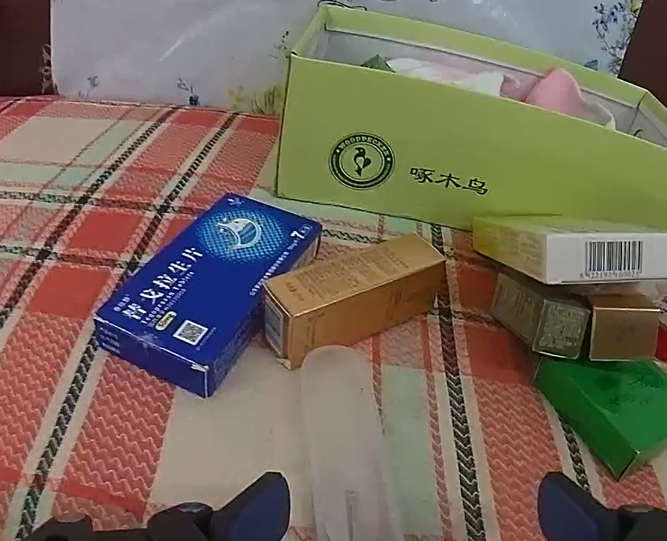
(1) From this vantage point, how far off is pixel column 28, row 96?
Solution: 17.6 in
(2) Camera-to-pixel column 561, row 76 range?
Solution: 15.6 in
(3) Estimate the distance from the camera to pixel column 602, row 351.
Solution: 8.5 in
